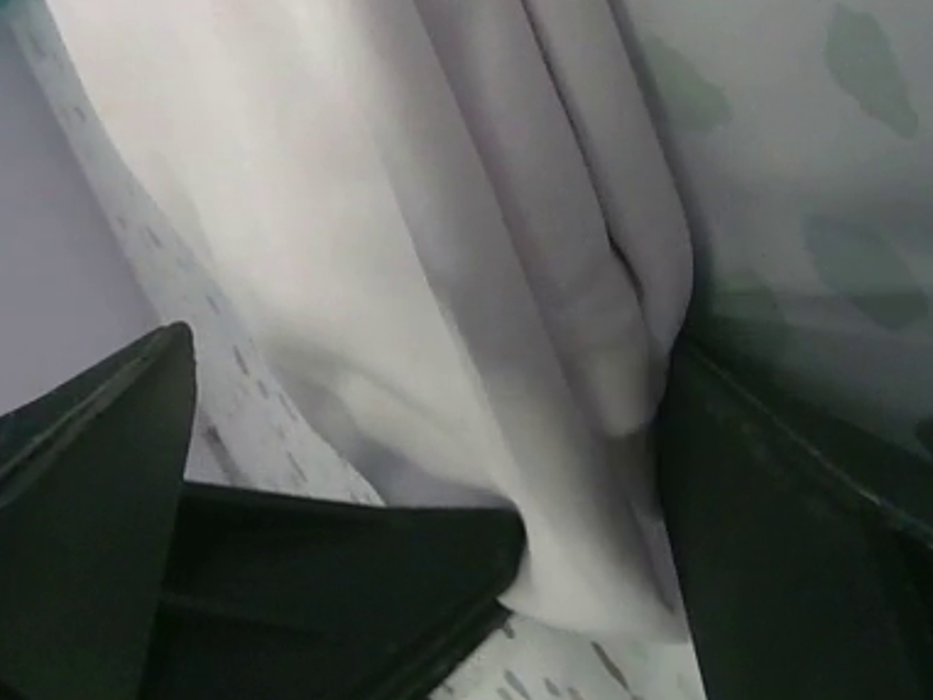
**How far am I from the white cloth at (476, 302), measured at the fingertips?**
2.3 cm.

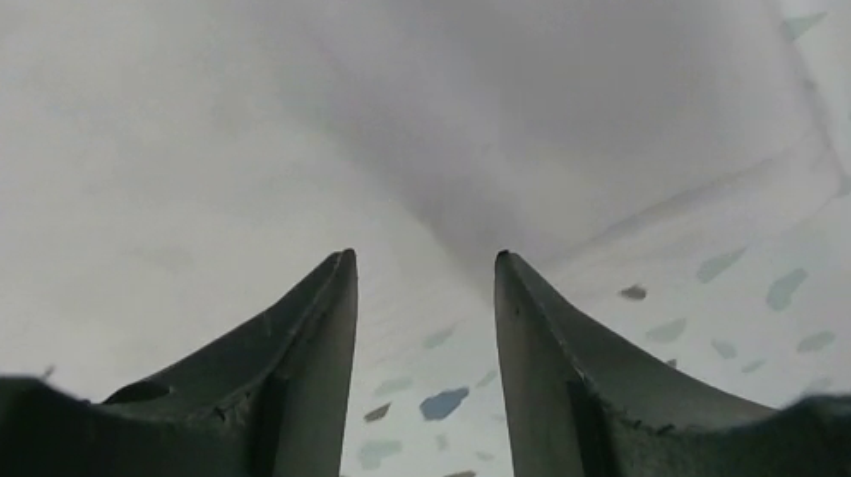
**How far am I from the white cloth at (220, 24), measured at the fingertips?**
6.9 cm.

